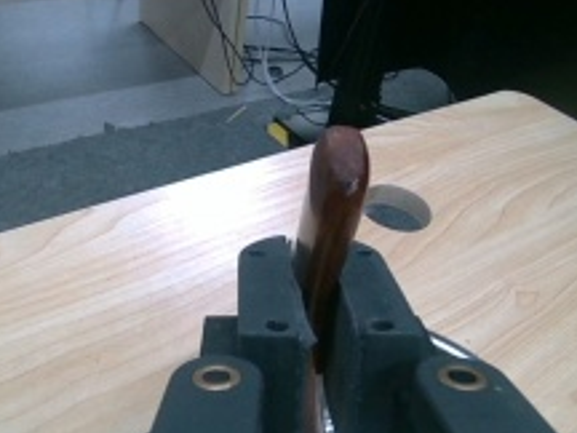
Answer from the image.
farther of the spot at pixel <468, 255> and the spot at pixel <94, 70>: The spot at pixel <94, 70>.
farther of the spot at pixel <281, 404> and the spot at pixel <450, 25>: The spot at pixel <450, 25>.
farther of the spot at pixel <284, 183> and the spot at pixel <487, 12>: The spot at pixel <487, 12>.
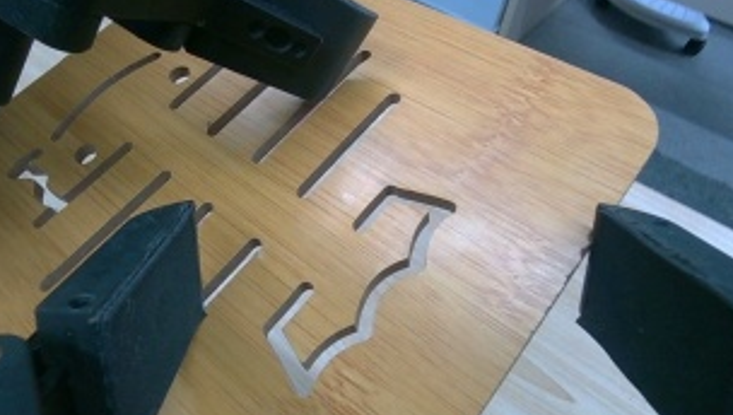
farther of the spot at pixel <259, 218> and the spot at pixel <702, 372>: The spot at pixel <259, 218>.
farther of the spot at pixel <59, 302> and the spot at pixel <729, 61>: The spot at pixel <729, 61>.
